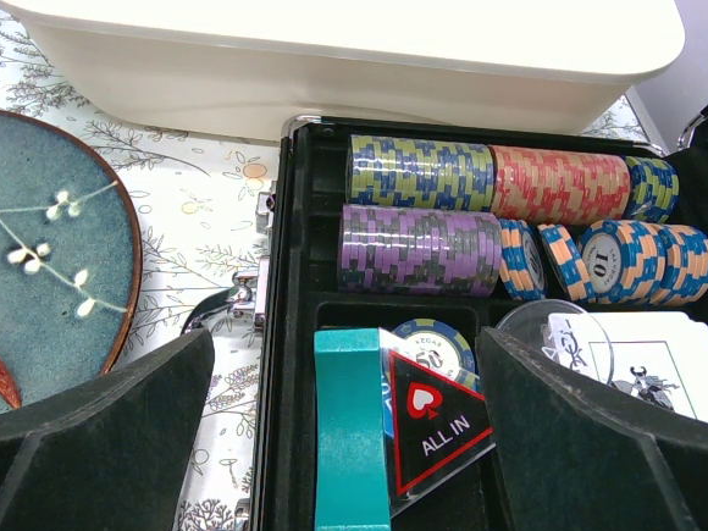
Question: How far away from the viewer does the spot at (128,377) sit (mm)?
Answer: 99 mm

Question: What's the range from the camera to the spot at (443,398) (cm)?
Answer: 18.7 cm

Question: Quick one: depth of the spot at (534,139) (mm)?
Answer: 252 mm

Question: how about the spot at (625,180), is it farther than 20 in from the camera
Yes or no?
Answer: no

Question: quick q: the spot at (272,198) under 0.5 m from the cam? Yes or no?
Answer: yes

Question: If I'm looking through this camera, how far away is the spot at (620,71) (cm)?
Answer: 22.0 cm

